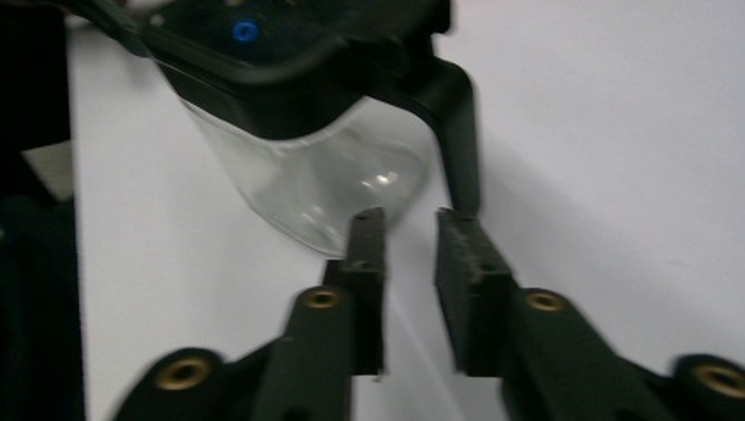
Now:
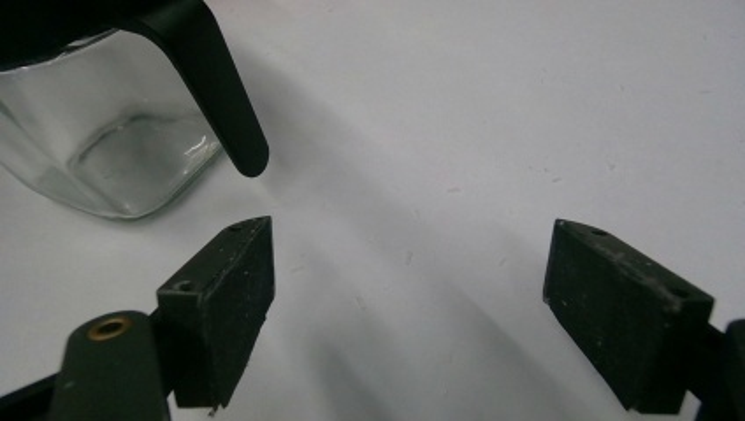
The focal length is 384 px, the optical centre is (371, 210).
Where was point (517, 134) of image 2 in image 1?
out of view
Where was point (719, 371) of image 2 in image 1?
on the gripper
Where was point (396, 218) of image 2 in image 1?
[613, 290]
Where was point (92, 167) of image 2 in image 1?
[299, 195]
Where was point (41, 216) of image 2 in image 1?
[262, 239]
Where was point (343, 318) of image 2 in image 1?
hidden
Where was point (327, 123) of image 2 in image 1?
[523, 167]
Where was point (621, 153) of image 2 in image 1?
out of view
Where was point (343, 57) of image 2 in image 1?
[532, 87]
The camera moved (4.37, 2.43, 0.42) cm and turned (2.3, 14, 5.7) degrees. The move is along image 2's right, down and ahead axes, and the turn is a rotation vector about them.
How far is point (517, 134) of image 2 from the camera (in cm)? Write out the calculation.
Same point in image 1: out of view, so can't triangulate
Depth by eye ~ 17.3 cm
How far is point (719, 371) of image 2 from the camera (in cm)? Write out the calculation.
Same point in image 1: it moves with the camera, so can't triangulate
Depth by eye ~ 5.8 cm
